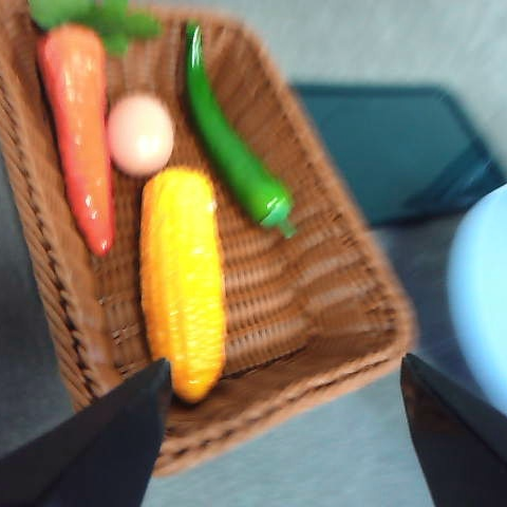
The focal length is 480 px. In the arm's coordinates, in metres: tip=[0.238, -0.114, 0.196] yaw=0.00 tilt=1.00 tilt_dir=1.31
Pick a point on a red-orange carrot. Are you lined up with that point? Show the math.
Red-orange carrot: pixel (72, 57)
Going straight down, the gripper lands at: (197, 456)
Offset right in the image ≈ -0.098 m
Offset up in the image ≈ 0.212 m
Image right, in the arm's axes = (cos(yaw), sin(yaw)) = (cos(0.00), sin(0.00)) = (1.000, 0.000)
Image up, in the arm's axes = (-sin(yaw), cos(yaw)) = (0.000, 1.000)
Move = offset right * image right + offset up * image up = -0.098 * (1.000, 0.000) + 0.212 * (0.000, 1.000) = (-0.098, 0.212) m
Target = tip + move = (0.238, -0.114) + (-0.098, 0.212) = (0.140, 0.098) m
Length of the move = sqrt((-0.098)^2 + 0.212^2) = 0.234 m
Lined up (within 0.02 m)? 0.234 >= 0.02, so no
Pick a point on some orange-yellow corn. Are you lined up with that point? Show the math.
Orange-yellow corn: pixel (182, 277)
Going straight down, the gripper lands at: (197, 456)
Offset right in the image ≈ -0.016 m
Offset up in the image ≈ 0.091 m
Image right, in the arm's axes = (cos(yaw), sin(yaw)) = (cos(0.00), sin(0.00)) = (1.000, 0.000)
Image up, in the arm's axes = (-sin(yaw), cos(yaw)) = (0.000, 1.000)
Move = offset right * image right + offset up * image up = -0.016 * (1.000, 0.000) + 0.091 * (0.000, 1.000) = (-0.016, 0.091) m
Target = tip + move = (0.238, -0.114) + (-0.016, 0.091) = (0.222, -0.023) m
Length of the move = sqrt((-0.016)^2 + 0.091^2) = 0.092 m
Lined up (within 0.02 m)? 0.092 >= 0.02, so no
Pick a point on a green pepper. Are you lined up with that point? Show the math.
Green pepper: pixel (262, 194)
Going straight down, the gripper lands at: (197, 456)
Offset right in the image ≈ 0.031 m
Offset up in the image ≈ 0.169 m
Image right, in the arm's axes = (cos(yaw), sin(yaw)) = (cos(0.00), sin(0.00)) = (1.000, 0.000)
Image up, in the arm's axes = (-sin(yaw), cos(yaw)) = (0.000, 1.000)
Move = offset right * image right + offset up * image up = 0.031 * (1.000, 0.000) + 0.169 * (0.000, 1.000) = (0.031, 0.169) m
Target = tip + move = (0.238, -0.114) + (0.031, 0.169) = (0.269, 0.055) m
Length of the move = sqrt(0.031^2 + 0.169^2) = 0.172 m
Lined up (within 0.02 m)? 0.172 >= 0.02, so no
